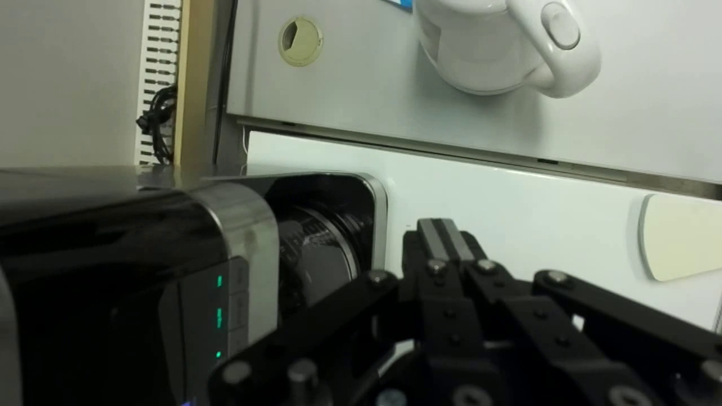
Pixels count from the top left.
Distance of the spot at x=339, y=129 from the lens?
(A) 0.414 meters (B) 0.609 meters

(B) 0.609 meters

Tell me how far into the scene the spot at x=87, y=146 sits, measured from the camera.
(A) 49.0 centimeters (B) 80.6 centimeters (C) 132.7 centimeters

(A) 49.0 centimeters

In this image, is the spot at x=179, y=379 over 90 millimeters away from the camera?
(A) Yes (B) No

(A) Yes

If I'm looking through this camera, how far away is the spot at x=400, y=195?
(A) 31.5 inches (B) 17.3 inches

(B) 17.3 inches

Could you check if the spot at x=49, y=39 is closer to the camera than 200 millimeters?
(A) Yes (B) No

(B) No

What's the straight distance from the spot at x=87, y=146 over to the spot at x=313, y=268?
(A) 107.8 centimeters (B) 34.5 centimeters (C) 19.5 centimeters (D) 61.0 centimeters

(B) 34.5 centimeters

